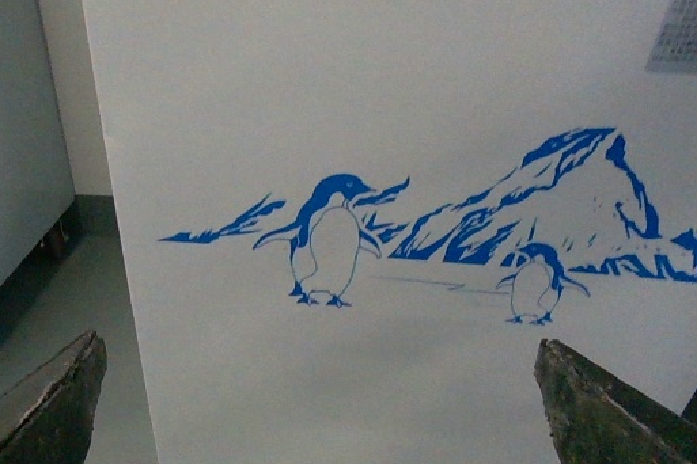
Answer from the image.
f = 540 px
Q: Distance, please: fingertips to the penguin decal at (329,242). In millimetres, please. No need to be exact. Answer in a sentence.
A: From the fingertips, the distance to the penguin decal at (329,242) comes to 341 mm.
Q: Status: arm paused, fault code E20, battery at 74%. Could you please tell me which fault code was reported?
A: Fault code E20
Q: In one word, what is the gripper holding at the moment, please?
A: Nothing
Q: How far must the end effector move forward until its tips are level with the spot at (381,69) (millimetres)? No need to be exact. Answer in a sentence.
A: The axial distance from the jaws to the spot at (381,69) is 297 mm.
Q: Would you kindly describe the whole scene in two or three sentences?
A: A large white panel fills most of the view, decorated with a blue drawing of two penguins in front of a jagged, icy-looking mountain. A greyish floor and another grey surface are visible on the left. Two dark, worn gripper jaws reach in from the bottom corners.
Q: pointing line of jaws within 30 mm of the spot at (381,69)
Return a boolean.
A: False
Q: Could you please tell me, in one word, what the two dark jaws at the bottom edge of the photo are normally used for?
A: Gripping
